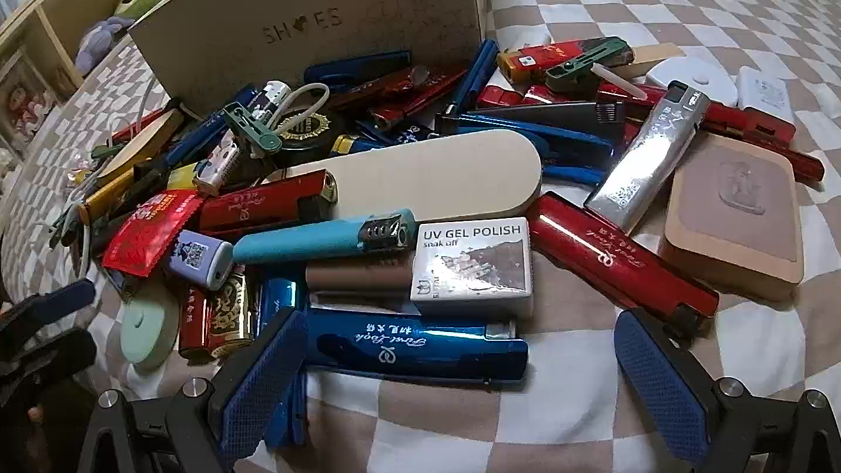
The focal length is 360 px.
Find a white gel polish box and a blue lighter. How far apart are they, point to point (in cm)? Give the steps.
White gel polish box: pixel (472, 266), depth ≈ 11.5 cm
Blue lighter: pixel (419, 345), depth ≈ 10.9 cm
Gap across the image ≈ 3.0 cm
Depth gap = 11.5 − 10.9 = 0.6 cm
Total distance = √(gap across the image² + depth gap²) = √(3.0² + 0.6²) = 3.1 cm
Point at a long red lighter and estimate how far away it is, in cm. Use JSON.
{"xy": [622, 260], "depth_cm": 11.6}
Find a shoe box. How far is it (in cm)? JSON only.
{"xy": [320, 19], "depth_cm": 20.4}
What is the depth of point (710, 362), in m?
0.094
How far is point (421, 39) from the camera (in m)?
0.218
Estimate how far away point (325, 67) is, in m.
0.228
